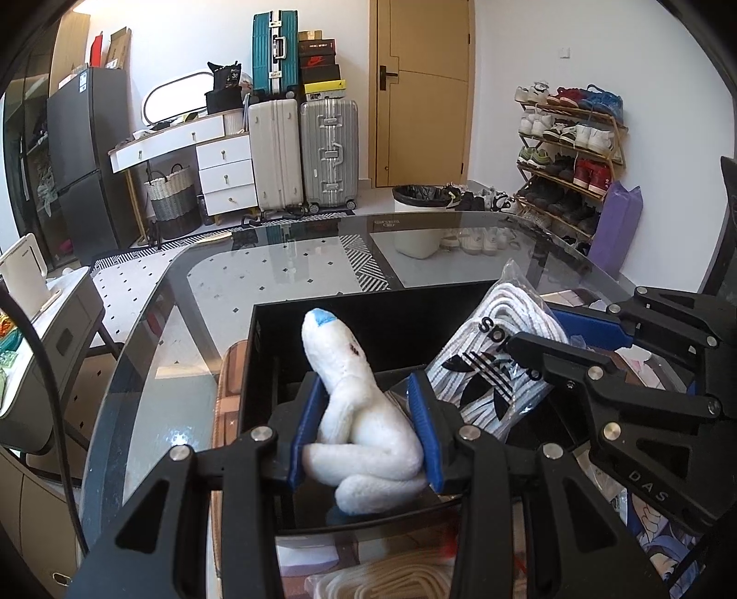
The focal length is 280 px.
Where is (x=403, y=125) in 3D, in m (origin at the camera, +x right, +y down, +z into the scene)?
(0.295, -1.427, 1.893)

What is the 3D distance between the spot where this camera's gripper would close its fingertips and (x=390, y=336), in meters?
0.048

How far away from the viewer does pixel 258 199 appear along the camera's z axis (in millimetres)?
1574

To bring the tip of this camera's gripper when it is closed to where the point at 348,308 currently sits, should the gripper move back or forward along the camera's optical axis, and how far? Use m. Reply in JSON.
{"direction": "forward", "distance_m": 0.026}

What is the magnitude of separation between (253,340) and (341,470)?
0.277 ft

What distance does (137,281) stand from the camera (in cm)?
113.0

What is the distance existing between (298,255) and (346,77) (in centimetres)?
198.5

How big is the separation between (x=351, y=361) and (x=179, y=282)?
12.75 inches

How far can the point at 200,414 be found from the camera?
172 millimetres

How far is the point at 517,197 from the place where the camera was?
152.2 centimetres

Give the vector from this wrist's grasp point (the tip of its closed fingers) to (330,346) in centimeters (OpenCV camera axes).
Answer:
(-1.4, -1.8, -1.6)

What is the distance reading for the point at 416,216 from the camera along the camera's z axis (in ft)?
1.613

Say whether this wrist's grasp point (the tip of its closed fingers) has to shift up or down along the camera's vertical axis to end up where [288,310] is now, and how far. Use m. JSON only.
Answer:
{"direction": "up", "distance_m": 0.032}

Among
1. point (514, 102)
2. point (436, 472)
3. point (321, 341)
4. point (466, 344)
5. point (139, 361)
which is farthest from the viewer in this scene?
point (514, 102)

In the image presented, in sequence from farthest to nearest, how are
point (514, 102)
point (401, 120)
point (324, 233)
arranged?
point (401, 120) → point (514, 102) → point (324, 233)

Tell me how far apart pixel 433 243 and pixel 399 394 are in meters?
0.310

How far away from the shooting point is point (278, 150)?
1421 millimetres

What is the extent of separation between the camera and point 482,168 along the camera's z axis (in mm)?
2058

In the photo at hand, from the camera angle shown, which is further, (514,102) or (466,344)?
(514,102)

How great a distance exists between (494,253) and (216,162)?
1.650m

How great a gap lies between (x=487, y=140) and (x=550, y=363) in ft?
7.962

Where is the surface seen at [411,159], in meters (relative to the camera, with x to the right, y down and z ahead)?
(0.369, -1.207, 2.095)

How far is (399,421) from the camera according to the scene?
90 mm

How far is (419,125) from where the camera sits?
75.57 inches

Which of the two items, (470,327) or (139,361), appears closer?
(470,327)

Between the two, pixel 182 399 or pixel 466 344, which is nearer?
pixel 466 344

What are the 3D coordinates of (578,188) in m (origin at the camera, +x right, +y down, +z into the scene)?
(1.074, -0.595, 1.038)
